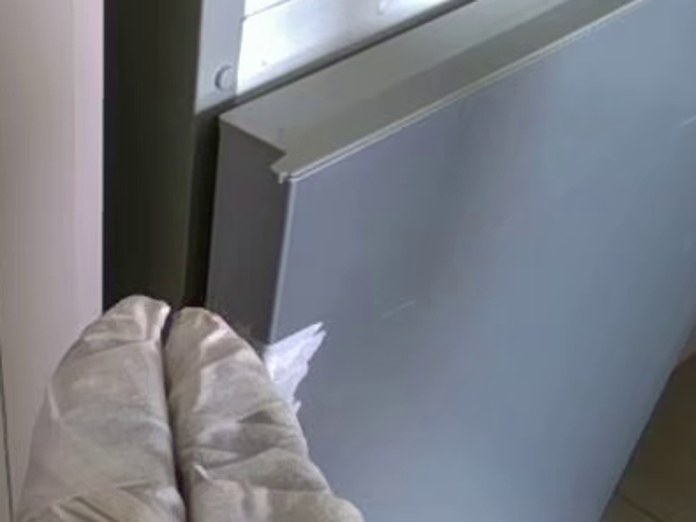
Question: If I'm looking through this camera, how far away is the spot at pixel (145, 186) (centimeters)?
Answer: 58.1 cm

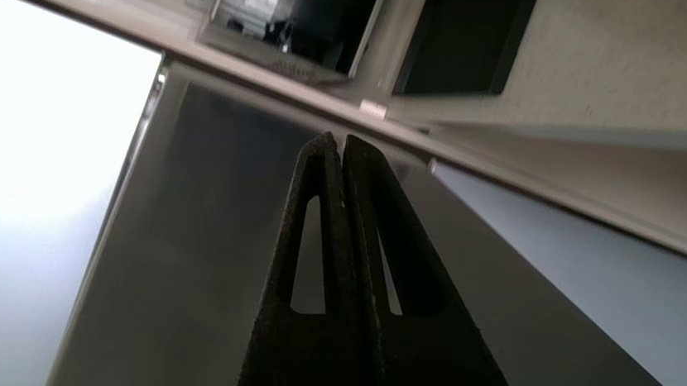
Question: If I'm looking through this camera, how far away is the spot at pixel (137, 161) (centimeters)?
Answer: 69.9 cm

